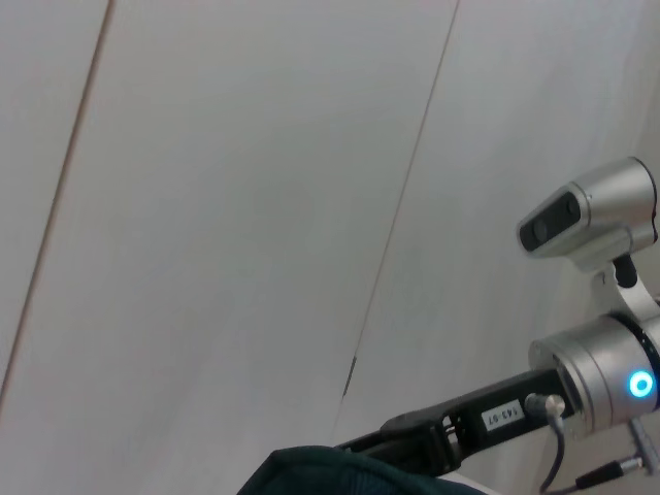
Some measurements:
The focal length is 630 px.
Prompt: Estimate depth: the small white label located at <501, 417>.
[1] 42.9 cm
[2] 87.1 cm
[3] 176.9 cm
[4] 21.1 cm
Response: [1] 42.9 cm

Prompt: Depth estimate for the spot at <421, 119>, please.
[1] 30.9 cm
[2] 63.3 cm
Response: [2] 63.3 cm

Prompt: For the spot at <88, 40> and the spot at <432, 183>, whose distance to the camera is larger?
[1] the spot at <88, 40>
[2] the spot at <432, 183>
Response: [2] the spot at <432, 183>

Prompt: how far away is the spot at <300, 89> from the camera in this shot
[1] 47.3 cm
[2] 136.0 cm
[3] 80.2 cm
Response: [1] 47.3 cm

